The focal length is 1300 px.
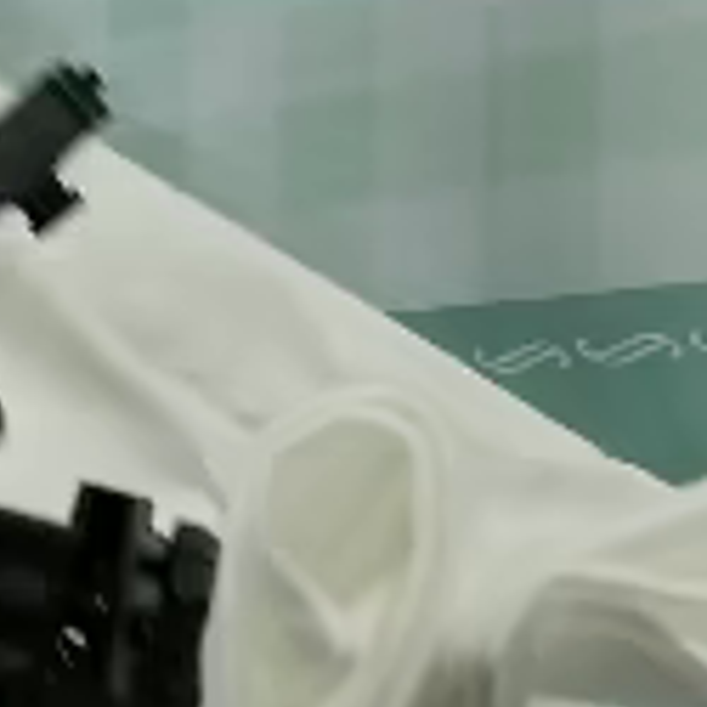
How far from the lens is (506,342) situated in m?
0.433

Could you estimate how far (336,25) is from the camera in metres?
0.480

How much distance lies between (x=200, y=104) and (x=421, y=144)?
0.095m

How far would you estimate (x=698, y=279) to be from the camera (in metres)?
0.408

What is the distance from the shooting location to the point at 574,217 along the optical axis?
16.89 inches

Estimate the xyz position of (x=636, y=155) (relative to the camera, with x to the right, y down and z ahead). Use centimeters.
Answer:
(8.8, -6.1, 42.3)

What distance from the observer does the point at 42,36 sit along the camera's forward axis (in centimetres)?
54.2

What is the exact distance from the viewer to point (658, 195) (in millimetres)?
418

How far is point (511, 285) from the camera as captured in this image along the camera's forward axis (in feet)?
1.429

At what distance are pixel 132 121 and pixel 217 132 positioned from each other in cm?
4.1

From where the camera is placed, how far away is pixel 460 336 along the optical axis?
0.441 m

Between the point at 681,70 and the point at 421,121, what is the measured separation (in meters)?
0.087

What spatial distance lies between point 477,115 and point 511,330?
0.242 ft

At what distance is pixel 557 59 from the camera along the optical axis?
1.442 feet

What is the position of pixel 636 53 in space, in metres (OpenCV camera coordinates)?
(0.088, -0.092, 0.428)

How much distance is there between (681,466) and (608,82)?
12.5 cm

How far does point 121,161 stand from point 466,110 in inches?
5.45

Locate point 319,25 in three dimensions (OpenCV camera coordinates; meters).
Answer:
(-0.013, -0.116, 0.483)
